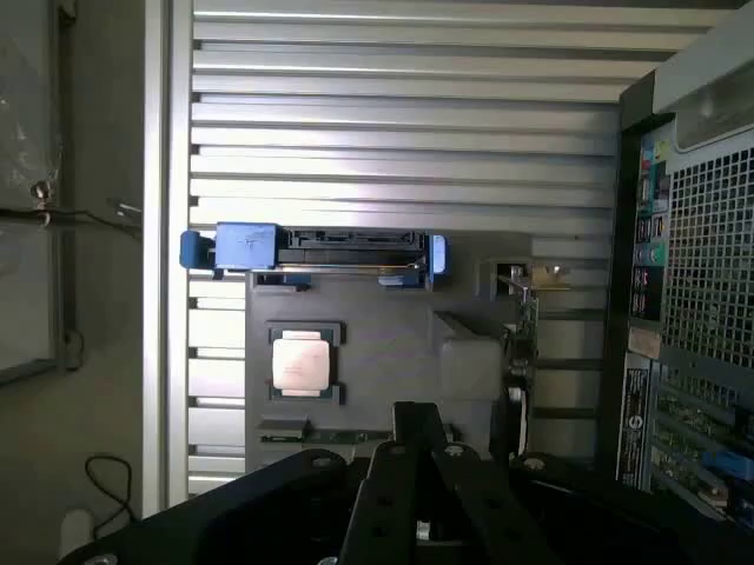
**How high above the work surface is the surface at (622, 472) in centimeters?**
1.9

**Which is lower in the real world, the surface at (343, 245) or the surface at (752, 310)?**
surface at (752, 310)

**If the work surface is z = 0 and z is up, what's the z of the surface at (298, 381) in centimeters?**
2.4

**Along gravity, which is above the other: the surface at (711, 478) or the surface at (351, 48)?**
surface at (711, 478)

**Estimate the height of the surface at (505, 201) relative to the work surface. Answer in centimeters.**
0.0

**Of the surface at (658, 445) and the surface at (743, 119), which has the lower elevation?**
surface at (658, 445)

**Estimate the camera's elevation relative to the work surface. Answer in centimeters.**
36.3

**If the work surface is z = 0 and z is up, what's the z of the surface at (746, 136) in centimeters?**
11.9

